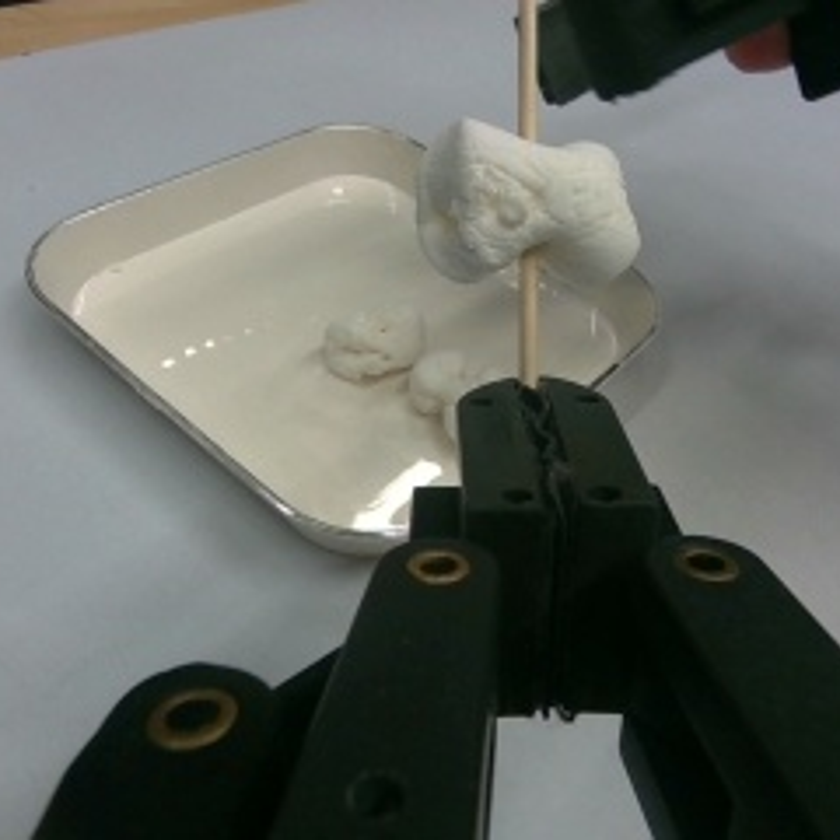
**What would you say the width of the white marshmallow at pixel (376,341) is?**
The white marshmallow at pixel (376,341): about 0.7 inches.

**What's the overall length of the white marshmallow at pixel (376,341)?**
Around 1.2 inches, longest side.

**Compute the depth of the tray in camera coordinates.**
The depth is 9.7 inches.

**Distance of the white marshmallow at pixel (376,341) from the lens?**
Looks like 8.6 inches.

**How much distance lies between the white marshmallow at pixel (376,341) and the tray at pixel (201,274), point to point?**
Somewhere around 2.7 inches.

